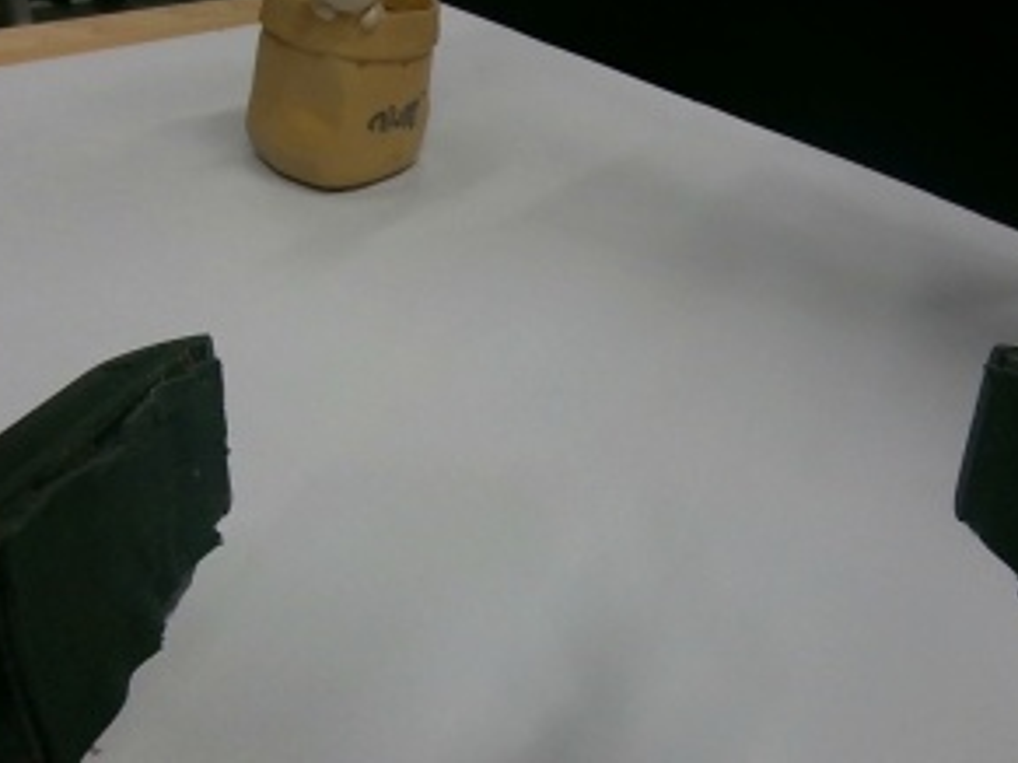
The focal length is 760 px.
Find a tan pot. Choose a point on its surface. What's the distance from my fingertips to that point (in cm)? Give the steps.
Where the fingertips would meet: pixel (586, 393), depth ~ 11.4 cm
Tan pot: pixel (337, 99), depth ~ 31.9 cm
Forward = object depth - fingertip depth = 31.9 - 11.4 = 20.5 cm
Right of the fingertips ~ -8.7 cm
Down from the fingertips ~ -11.0 cm
Distance = sqrt(forward**2 + right**2 + down**2) = sqrt(20.5**2 + (-8.7)**2 + (-11.0)**2) = 24.8 cm
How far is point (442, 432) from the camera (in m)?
0.240
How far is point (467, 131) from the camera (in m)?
0.425
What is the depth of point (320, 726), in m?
0.163
